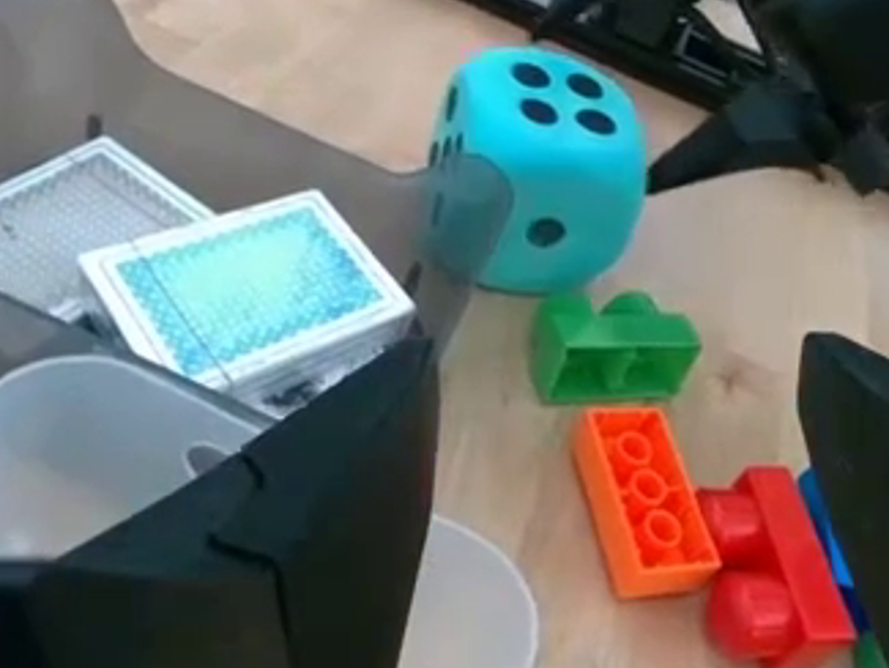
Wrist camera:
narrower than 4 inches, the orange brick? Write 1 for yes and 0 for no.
1

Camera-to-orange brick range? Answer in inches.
The orange brick sits about 12.4 inches away.

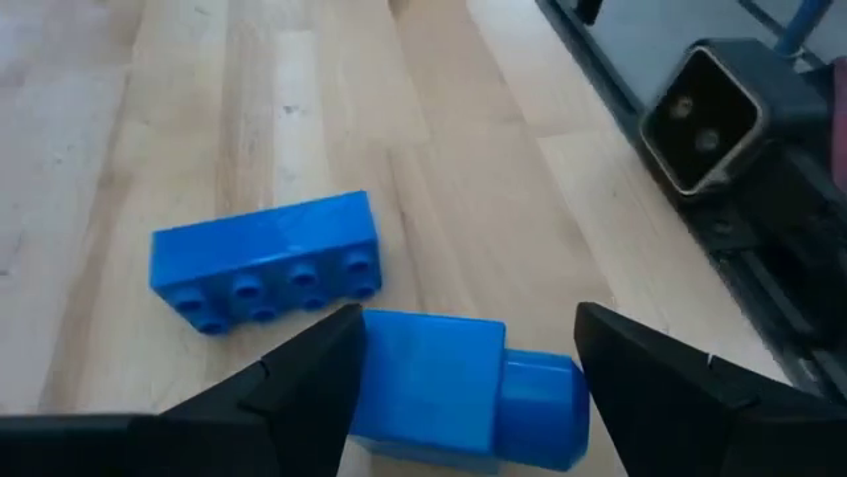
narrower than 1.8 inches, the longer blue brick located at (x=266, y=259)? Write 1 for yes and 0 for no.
1

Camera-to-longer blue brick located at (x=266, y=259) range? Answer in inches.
The longer blue brick located at (x=266, y=259) sits about 4.6 inches away.

